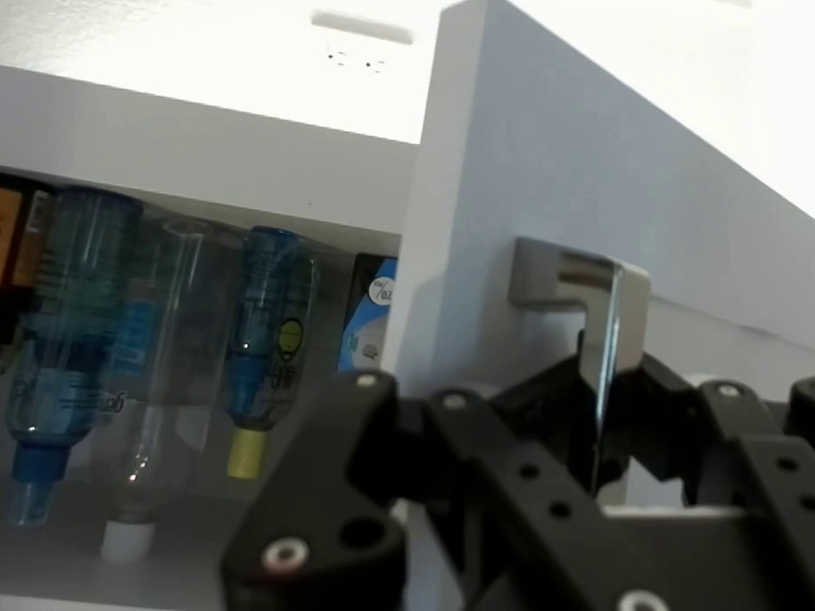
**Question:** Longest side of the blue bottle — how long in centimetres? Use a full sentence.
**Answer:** Judging from the image, the blue bottle is about 20.0 cm long.

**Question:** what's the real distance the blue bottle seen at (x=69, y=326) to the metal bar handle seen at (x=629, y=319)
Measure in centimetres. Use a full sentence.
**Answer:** A string stretched from the blue bottle to the metal bar handle would measure 36.9 cm.

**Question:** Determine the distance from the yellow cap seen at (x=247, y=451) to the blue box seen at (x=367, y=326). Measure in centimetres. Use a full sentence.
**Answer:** The real-world distance between the yellow cap and the blue box is approximately 19.7 cm.

